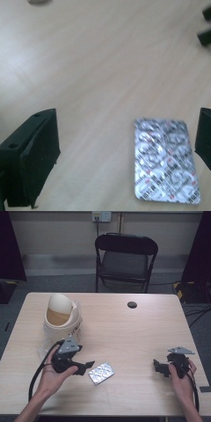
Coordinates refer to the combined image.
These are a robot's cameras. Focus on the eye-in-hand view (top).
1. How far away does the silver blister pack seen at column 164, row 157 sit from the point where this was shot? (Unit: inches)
7.7 in.
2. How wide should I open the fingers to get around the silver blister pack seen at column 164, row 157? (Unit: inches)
2.3 in.
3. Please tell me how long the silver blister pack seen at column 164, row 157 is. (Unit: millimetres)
86 mm.
